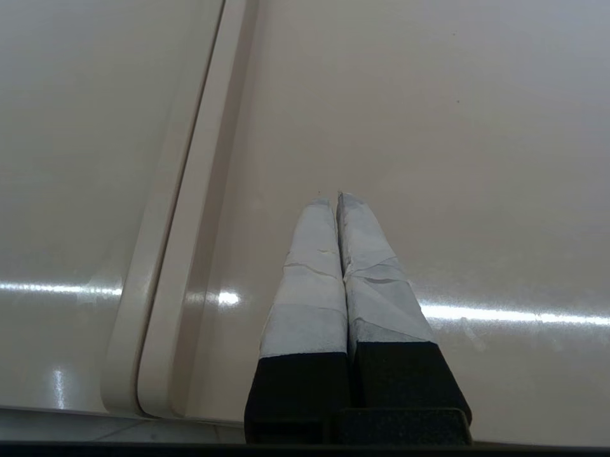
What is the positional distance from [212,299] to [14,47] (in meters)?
0.272

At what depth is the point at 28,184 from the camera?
0.260 m

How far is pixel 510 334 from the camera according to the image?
0.208 m

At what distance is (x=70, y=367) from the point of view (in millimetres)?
207

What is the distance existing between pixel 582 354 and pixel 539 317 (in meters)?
0.024

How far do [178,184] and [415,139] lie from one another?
0.148 metres

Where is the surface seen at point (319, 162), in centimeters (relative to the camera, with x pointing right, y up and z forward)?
(0.9, 4.1, 26.0)

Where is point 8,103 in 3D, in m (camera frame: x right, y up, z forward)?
(-0.213, 0.090, 0.293)

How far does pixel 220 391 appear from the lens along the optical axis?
0.670 feet

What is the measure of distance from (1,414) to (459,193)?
27.6 cm

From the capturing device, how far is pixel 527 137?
0.850 ft

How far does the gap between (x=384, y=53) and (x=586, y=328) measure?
0.707ft

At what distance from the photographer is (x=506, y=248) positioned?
0.747 feet

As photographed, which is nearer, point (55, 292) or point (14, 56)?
point (55, 292)

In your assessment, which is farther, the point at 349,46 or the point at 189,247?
the point at 349,46

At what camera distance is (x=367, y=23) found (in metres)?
0.314

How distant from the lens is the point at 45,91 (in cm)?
29.7

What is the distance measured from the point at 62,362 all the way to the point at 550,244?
266 mm

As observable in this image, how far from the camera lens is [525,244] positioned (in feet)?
0.749

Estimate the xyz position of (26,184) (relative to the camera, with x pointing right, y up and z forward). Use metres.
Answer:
(-0.178, 0.028, 0.260)
